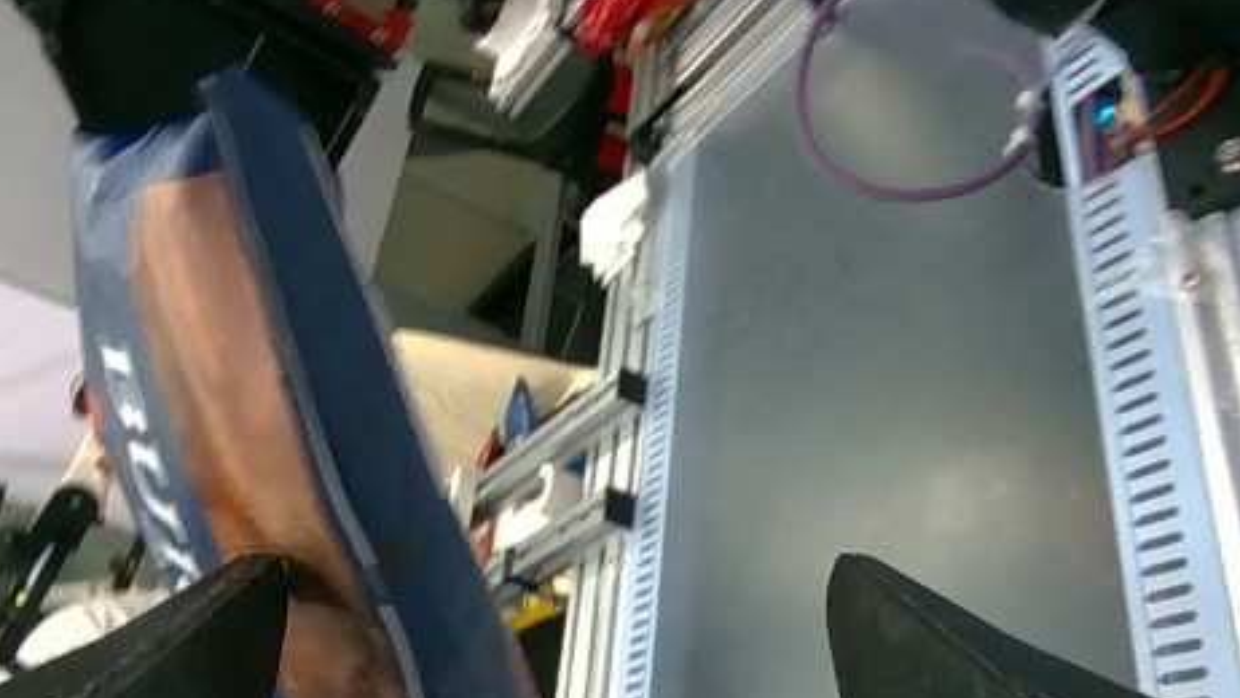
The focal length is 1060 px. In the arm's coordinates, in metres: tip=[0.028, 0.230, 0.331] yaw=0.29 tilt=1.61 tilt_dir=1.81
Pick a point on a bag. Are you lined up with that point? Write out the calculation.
Bag: at (261, 433)
Spot straight below the gripper: (553, 561)
Offset right in the picture ≈ 0.000 m
Offset up in the picture ≈ 0.002 m
Picture right, in the arm's axes = (cos(yaw), sin(yaw)) = (cos(0.29), sin(0.29)) = (0.958, 0.286)
Picture up, in the arm's axes = (-sin(yaw), cos(yaw)) = (-0.286, 0.958)
Move = offset right × picture right + offset up × picture up = 0.000 × (0.958, 0.286) + 0.002 × (-0.286, 0.958) = (-0.001, 0.002) m
Goal = tip + move = (0.028, 0.230) + (-0.001, 0.002) = (0.027, 0.232) m
Length of the move = √((-0.001)² + 0.002²) = 0.002 m
Lined up (within 0.02 m)? 0.002 < 0.02, so yes
